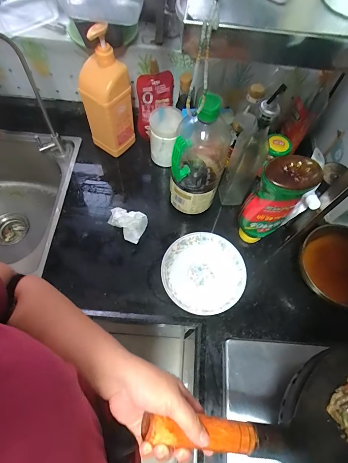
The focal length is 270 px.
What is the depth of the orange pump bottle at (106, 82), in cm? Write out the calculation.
Opposite edges: (93, 24), (119, 156)
Real size ~ 30.4 cm
Apparent size = sqrt((119 - 93)**2 + (156 - 24)**2) = 135 px
Distance = focal length * real size / apparent size = 270 * 30.4 / 135 = 60.8 cm
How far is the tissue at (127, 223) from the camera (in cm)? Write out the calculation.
Opposite edges: (110, 210), (146, 227)
Real size ~ 9.2 cm
Apparent size = sqrt((146 - 110)**2 + (227 - 210)**2) = 40 px
Distance = focal length * real size / apparent size = 270 * 9.2 / 40 = 62.1 cm
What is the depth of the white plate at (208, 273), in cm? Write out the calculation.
Opposite edges: (160, 273), (246, 273)
Real size ~ 18.5 cm
Apparent size = 246 - 160 = 86 px
Distance = focal length * real size / apparent size = 270 * 18.5 / 86 = 58.1 cm
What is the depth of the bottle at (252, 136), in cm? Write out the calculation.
Opposite edges: (281, 84), (232, 205)
Real size ~ 26.1 cm
Apparent size = sqrt((281 - 232)**2 + (205 - 84)**2) = 131 px
Distance = focal length * real size / apparent size = 270 * 26.1 / 131 = 53.8 cm
